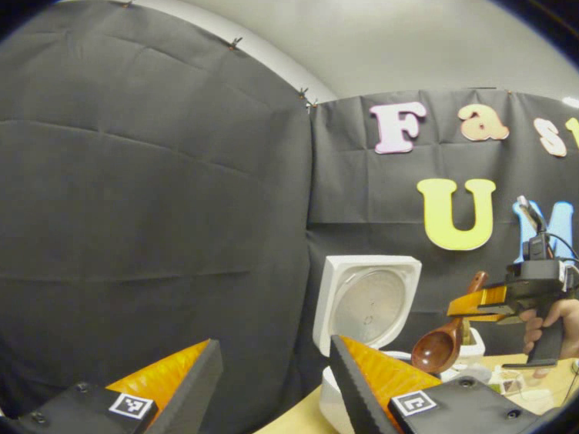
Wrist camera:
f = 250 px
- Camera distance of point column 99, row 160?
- 46.1 centimeters, roughly.
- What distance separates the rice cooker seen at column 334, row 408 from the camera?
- It's about 35.8 centimeters away.
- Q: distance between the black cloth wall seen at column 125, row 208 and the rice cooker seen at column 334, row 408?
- Somewhere around 72.5 centimeters.
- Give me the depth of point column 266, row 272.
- About 95.3 centimeters from the camera.
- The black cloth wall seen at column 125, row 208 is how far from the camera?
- About 52.2 centimeters from the camera.
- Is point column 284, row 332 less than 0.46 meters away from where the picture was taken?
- no
